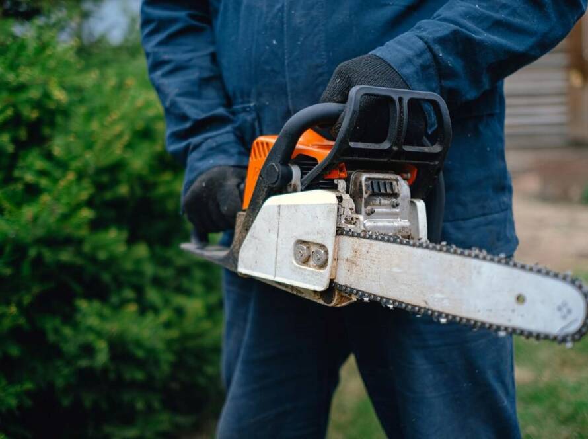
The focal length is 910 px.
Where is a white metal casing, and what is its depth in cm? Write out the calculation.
Position in the image: (286, 235)
Endpoints: (257, 277), (331, 192)
Span in the image = sqrt((331 - 257)^2 + (277 - 192)^2) = 113 px
Physical span ≈ 13.8 cm
Distance = focal length * physical span / span in the image = 910 * 13.8 / 113 = 111.1 cm
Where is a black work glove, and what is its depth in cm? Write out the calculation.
Position in the image: (372, 105)
Endpoints: (337, 67), (417, 143)
Span in the image = sqrt((417 - 337)^2 + (143 - 67)^2) = 110 px
Physical span ≈ 13.5 cm
Distance = focal length * physical span / span in the image = 910 * 13.5 / 110 = 111.7 cm
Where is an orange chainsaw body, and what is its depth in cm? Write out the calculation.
Position in the image: (302, 148)
Endpoints: (250, 160), (415, 166)
Span in the image = sqrt((415 - 250)^2 + (166 - 160)^2) = 165 px
Physical span ≈ 21.5 cm
Distance = focal length * physical span / span in the image = 910 * 21.5 / 165 = 118.6 cm
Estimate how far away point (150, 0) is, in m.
1.487
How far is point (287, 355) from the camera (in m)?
1.412
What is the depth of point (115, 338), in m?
1.722
